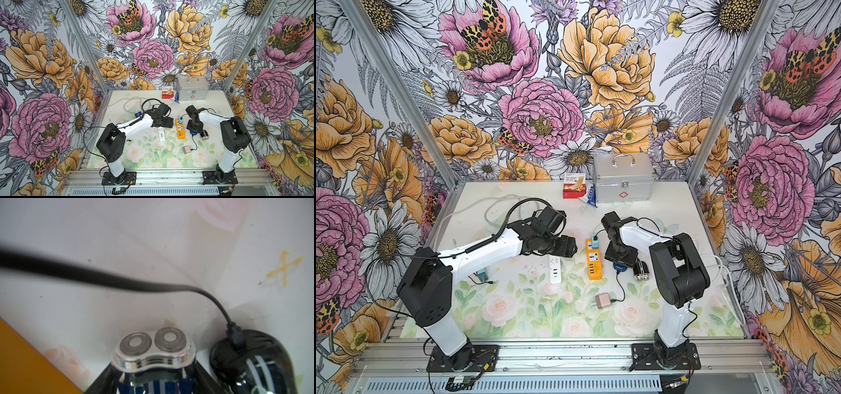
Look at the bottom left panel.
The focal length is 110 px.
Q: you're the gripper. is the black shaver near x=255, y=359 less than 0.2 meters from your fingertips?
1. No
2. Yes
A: 2
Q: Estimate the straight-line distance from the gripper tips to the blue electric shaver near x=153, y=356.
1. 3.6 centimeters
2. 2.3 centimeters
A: 1
